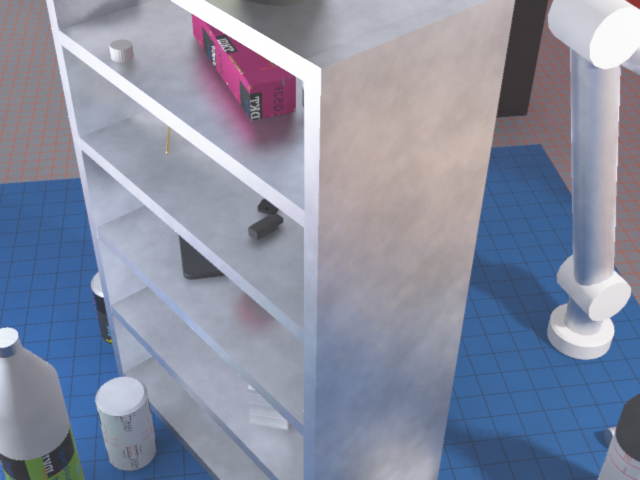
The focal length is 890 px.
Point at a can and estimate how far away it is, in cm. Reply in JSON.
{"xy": [126, 423], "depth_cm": 113.6}
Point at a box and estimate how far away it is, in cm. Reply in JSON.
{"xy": [247, 73], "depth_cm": 82.1}
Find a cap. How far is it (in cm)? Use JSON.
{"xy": [121, 51], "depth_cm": 90.5}
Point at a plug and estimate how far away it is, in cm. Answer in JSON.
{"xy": [265, 226], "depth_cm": 90.9}
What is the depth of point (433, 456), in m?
1.115
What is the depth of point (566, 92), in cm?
368.0
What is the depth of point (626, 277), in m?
2.798
